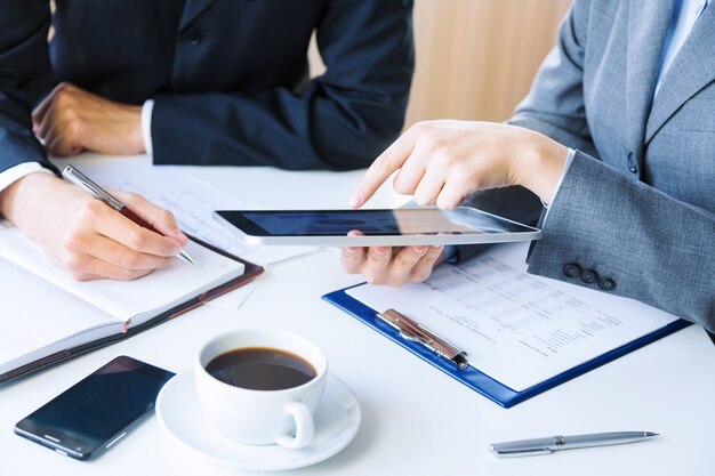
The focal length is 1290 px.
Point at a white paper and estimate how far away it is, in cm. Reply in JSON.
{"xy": [516, 316], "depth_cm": 122.0}
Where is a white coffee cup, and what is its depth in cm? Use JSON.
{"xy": [262, 404], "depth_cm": 94.4}
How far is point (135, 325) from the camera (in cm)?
115.3
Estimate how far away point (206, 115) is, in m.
1.633
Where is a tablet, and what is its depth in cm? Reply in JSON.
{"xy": [374, 227], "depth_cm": 117.8}
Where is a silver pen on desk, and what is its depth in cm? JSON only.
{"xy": [565, 443], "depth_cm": 102.9}
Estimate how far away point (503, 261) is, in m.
1.351
